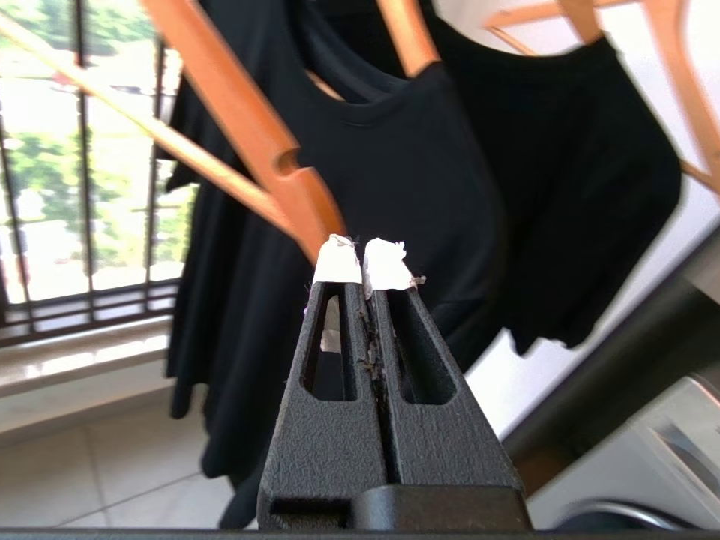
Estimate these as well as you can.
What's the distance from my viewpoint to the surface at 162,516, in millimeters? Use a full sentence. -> The z-distance from the camera to the surface at 162,516 is 1159 mm.
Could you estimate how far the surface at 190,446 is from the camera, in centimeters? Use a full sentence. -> The surface at 190,446 appears at a camera distance of 129.8 cm.
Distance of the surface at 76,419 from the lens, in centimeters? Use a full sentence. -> Seen from the camera, the surface at 76,419 lies at a depth of 121.8 cm.
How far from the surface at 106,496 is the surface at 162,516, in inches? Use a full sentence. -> The segment joining the surface at 162,516 and the surface at 106,496 has a length of 5.8 in.
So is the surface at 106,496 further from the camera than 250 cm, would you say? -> No.
